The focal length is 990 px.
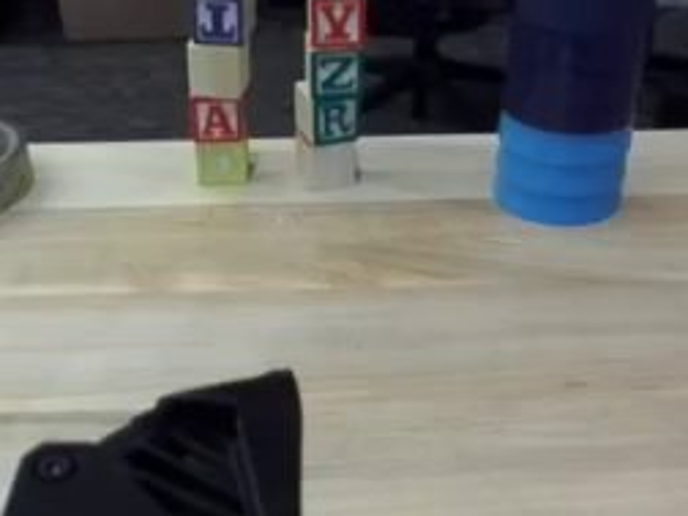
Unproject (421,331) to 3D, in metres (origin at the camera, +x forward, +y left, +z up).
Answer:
(0.489, -0.038, -0.037)

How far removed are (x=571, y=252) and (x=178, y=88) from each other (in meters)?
2.428

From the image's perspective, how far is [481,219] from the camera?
1.907 feet

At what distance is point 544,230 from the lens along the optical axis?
57.0cm

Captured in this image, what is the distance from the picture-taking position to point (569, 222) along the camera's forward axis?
574 mm

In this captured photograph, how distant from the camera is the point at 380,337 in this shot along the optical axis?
0.484 m

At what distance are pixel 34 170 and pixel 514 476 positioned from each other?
1.207ft

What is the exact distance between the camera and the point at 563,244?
559 mm

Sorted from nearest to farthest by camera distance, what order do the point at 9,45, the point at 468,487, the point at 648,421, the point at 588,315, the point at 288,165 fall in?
the point at 468,487 < the point at 648,421 < the point at 588,315 < the point at 288,165 < the point at 9,45

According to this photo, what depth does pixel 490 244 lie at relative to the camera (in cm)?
55.8

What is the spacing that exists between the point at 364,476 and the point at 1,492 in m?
0.148

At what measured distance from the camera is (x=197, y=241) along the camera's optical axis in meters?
0.558

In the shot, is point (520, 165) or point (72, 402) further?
point (520, 165)

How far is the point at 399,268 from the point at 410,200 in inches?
2.98

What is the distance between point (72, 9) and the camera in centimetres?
312.9

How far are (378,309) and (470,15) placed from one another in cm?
290.6

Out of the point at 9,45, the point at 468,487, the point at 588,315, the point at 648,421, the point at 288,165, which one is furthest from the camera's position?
the point at 9,45

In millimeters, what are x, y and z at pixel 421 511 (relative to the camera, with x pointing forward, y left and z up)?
(389, -31, -100)

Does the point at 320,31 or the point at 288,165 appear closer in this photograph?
the point at 320,31

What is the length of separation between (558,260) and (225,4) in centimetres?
22.8

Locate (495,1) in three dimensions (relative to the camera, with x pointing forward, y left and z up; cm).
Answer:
(329.9, -48.5, 82.1)

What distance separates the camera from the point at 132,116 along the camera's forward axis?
2699 millimetres

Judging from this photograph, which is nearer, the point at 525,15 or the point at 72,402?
the point at 72,402
